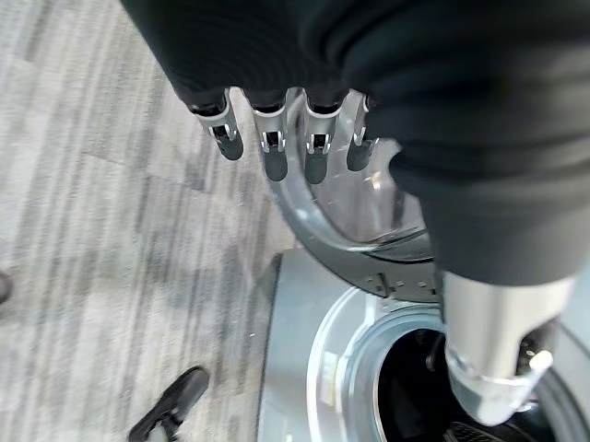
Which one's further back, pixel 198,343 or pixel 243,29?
pixel 198,343
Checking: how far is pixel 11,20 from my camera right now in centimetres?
about 46.1 cm
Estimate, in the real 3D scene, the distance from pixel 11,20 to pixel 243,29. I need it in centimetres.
about 69.1 cm
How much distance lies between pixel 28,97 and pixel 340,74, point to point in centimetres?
about 64.7 cm
